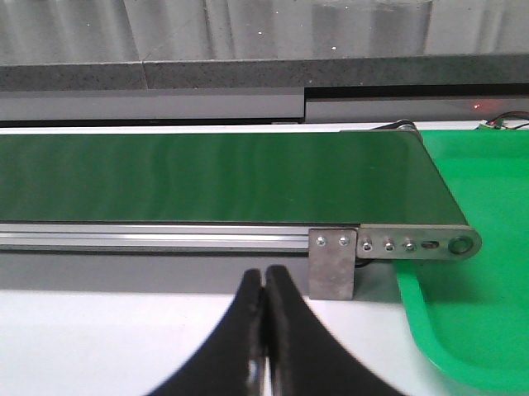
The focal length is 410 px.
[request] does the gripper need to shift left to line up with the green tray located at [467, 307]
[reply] no
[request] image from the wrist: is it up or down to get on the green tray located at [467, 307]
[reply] down
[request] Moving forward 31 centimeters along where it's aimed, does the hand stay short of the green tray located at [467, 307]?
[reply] no
